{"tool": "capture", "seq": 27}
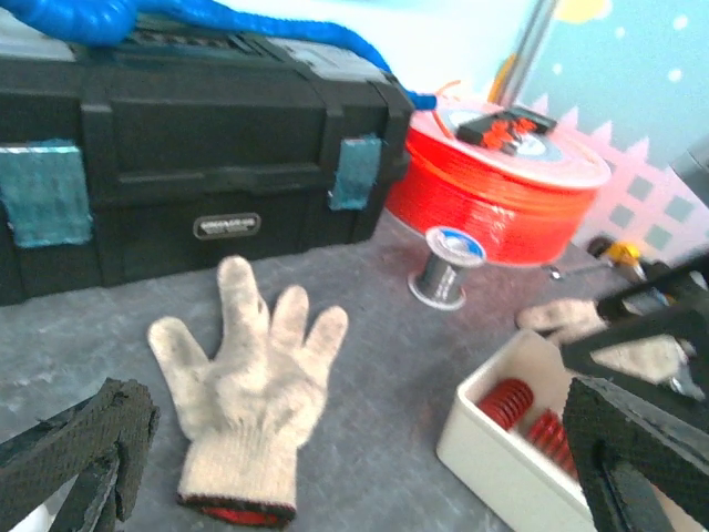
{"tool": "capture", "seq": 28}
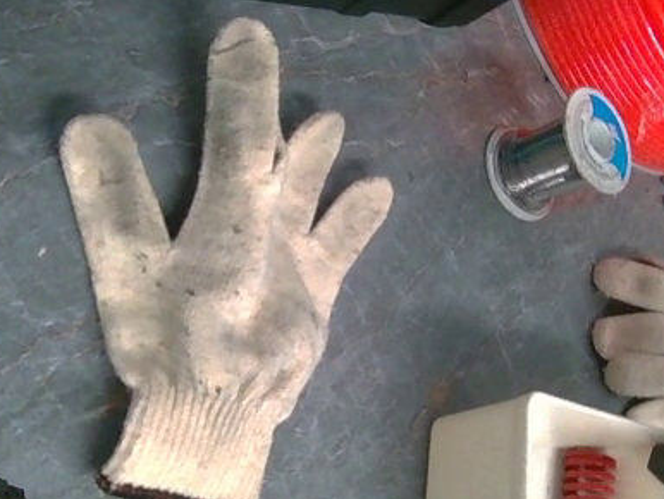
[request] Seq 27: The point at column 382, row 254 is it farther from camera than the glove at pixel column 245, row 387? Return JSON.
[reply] {"result": true}
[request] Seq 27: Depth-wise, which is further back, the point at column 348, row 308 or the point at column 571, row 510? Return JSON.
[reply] {"result": "point at column 348, row 308"}
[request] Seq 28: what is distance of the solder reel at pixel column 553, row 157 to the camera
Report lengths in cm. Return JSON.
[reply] {"result_cm": 40.6}
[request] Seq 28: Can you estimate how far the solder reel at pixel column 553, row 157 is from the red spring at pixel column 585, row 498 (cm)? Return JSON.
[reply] {"result_cm": 20.1}
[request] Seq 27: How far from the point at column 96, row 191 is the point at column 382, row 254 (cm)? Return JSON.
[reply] {"result_cm": 31.1}
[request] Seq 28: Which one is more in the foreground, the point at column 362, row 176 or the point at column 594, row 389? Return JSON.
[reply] {"result": "point at column 362, row 176"}
